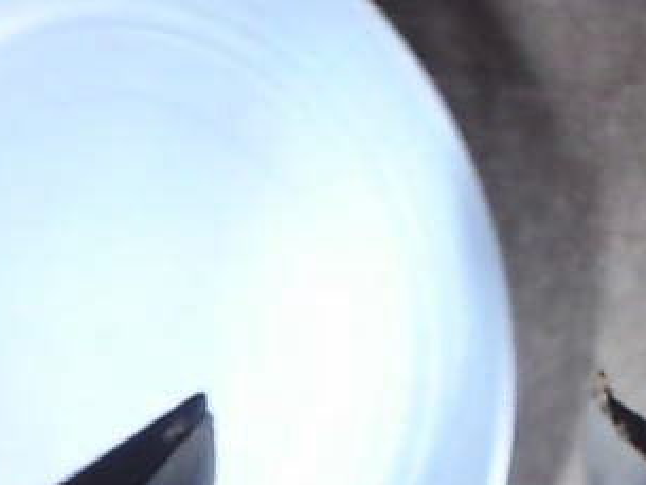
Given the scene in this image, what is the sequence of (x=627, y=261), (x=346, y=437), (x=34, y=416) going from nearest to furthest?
(x=627, y=261) → (x=346, y=437) → (x=34, y=416)

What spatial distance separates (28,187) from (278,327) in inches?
2.75

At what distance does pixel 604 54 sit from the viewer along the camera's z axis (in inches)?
7.05

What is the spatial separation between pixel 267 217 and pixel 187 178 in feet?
0.069

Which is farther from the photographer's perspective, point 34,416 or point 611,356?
point 34,416

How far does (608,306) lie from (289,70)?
82 millimetres

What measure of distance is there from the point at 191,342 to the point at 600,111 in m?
0.101

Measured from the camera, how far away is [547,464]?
0.187 m

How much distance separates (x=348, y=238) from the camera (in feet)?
0.656

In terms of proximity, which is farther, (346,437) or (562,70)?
(346,437)

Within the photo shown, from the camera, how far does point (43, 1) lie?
225 mm

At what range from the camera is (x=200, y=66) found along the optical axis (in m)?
0.211

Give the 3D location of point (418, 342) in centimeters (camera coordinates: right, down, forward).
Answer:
(2.0, 2.1, 19.5)

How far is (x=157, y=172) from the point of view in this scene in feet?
0.709

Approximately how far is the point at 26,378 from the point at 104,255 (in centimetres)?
3.7

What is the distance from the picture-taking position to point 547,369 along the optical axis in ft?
0.610

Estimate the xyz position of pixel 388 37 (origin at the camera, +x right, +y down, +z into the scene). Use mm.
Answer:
(13, -40, 186)

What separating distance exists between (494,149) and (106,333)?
0.099m

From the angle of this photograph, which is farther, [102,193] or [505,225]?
[102,193]

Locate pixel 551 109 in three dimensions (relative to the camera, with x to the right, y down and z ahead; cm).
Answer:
(4.5, -2.6, 18.3)

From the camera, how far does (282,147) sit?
204 millimetres

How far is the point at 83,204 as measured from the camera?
0.223m

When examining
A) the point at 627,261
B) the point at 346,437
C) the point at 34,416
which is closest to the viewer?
the point at 627,261
